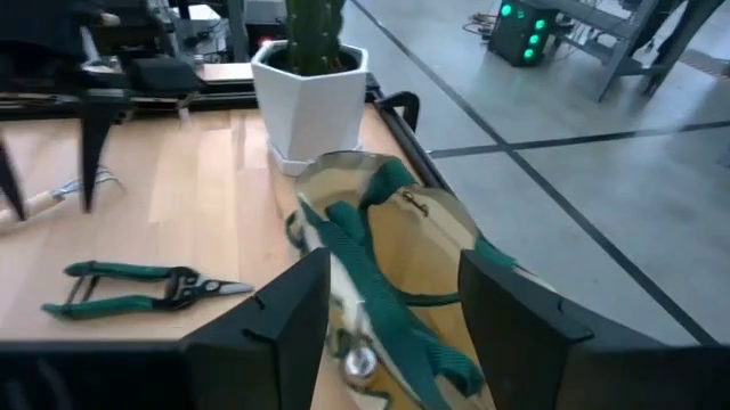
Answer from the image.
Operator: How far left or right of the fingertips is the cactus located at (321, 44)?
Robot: 58 millimeters to the left
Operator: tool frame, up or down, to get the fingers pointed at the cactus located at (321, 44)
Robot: up
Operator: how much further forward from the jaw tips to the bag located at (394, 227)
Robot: 172 millimeters
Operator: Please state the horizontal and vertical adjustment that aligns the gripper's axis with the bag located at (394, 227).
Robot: 14 millimeters to the right and 64 millimeters down
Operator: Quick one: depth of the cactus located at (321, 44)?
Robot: 409 millimeters
